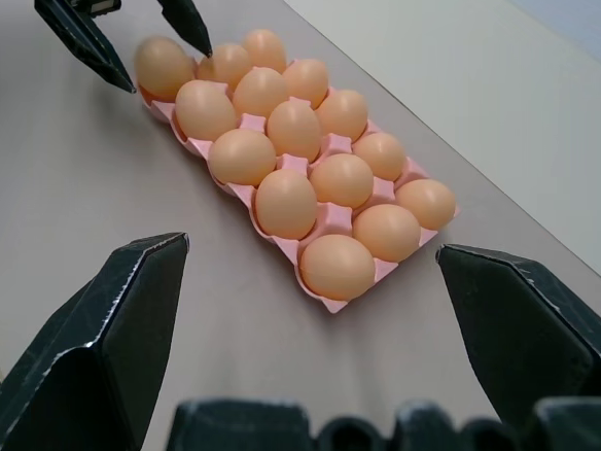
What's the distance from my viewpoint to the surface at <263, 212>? Approx. 245 mm
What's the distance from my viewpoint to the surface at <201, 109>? Approx. 271 mm
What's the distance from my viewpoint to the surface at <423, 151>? Approx. 370 mm
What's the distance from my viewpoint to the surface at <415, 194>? Approx. 282 mm
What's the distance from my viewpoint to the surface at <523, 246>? Approx. 327 mm
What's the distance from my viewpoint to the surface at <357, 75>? Approx. 421 mm
